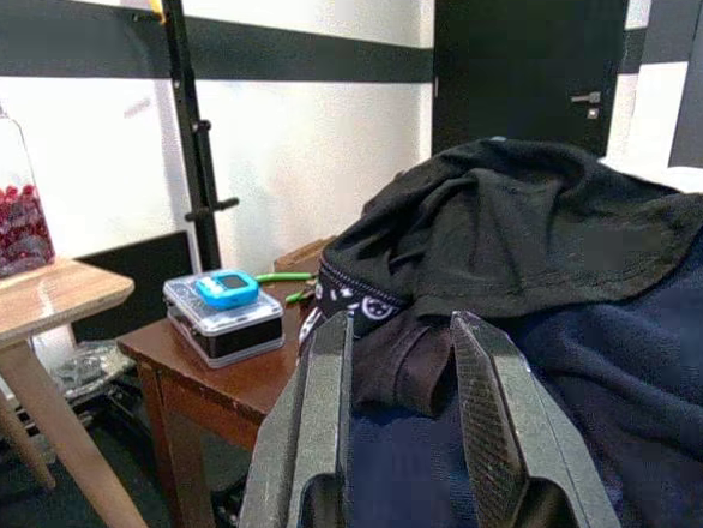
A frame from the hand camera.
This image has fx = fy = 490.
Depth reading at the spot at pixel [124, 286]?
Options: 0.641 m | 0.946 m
0.641 m
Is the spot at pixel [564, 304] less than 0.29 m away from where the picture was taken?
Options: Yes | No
Yes
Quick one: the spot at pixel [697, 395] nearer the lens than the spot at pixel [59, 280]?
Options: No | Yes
Yes
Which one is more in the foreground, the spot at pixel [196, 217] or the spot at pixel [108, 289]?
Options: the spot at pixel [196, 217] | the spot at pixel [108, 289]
the spot at pixel [108, 289]
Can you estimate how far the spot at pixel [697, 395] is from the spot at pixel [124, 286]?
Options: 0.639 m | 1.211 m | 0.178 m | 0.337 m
0.639 m
